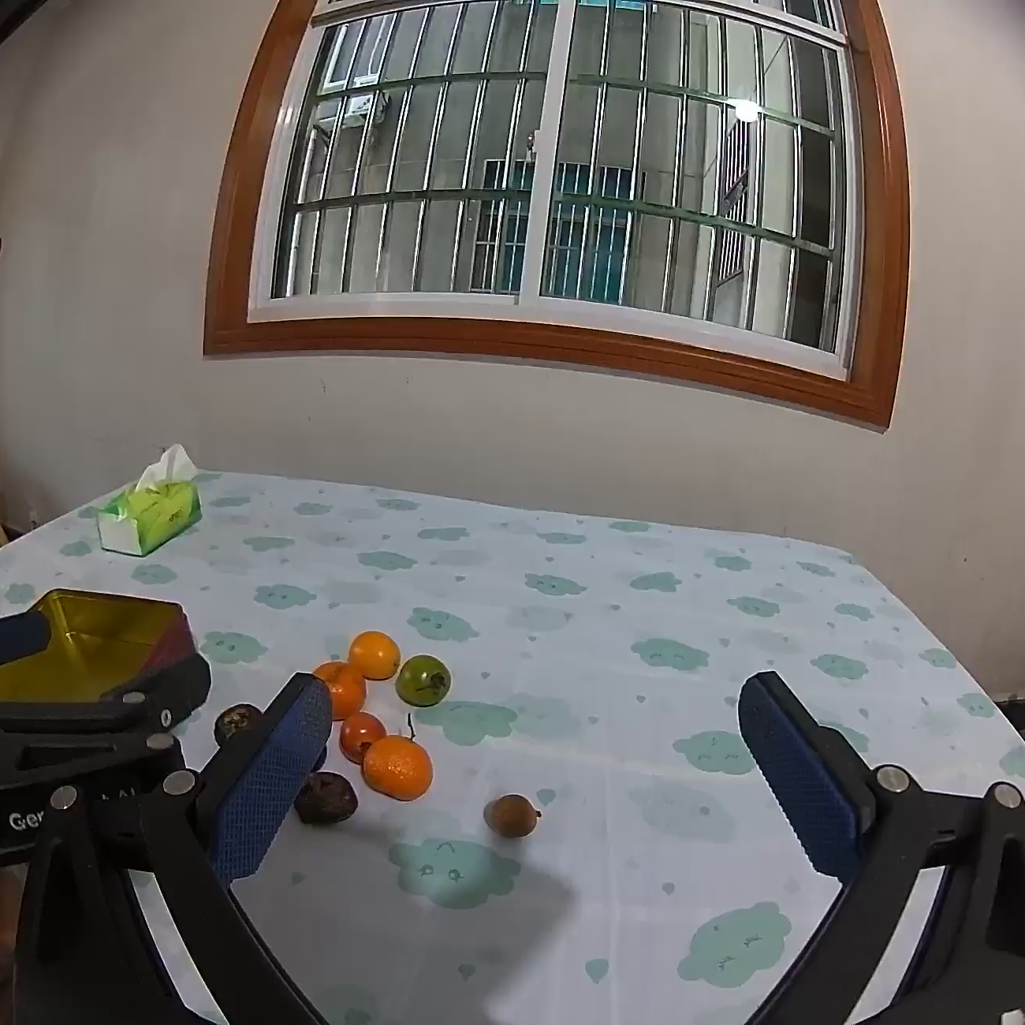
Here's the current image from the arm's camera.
<question>To set a sponge in the opposite half of the image from the green tissue box at (138,521), should the robot put it in the right or left half?
[1] right [2] left</question>
<answer>1</answer>
<question>Nudging the green tissue box at (138,521) so it sits nearer the image's vertical centre line means moving it which way, left or right?
[1] left [2] right</question>
<answer>2</answer>
